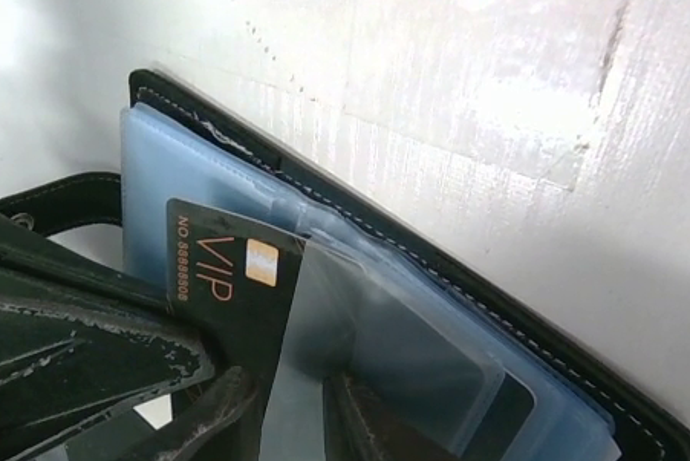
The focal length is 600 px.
Aligning the TCP with the card holder seen at (655, 444) requires a shift to the right.
